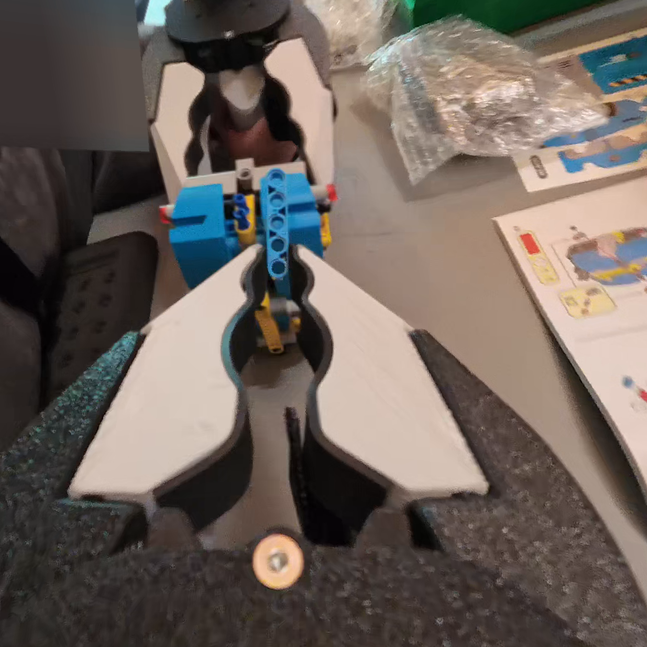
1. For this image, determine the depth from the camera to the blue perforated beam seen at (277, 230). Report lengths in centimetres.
Around 14.3cm
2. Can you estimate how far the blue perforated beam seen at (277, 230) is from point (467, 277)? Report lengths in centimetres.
Around 16.2cm
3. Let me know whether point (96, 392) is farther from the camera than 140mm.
Nope
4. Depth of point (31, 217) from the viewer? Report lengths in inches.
Around 12.0in
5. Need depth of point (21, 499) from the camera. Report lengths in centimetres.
Around 6.0cm
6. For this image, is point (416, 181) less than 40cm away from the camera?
Yep
